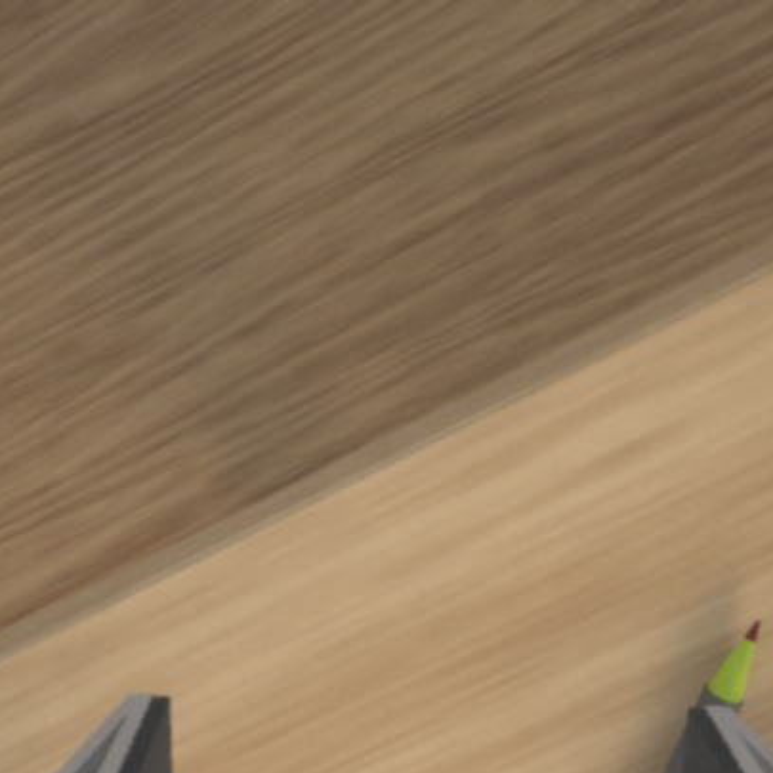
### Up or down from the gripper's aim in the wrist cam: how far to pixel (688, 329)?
Up by 3.1 centimeters.

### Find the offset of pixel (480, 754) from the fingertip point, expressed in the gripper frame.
Right by 2.3 centimeters, down by 9.8 centimeters and forward by 17.2 centimeters.

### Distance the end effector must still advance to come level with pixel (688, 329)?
~17.0 centimeters.

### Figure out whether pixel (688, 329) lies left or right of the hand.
Right.

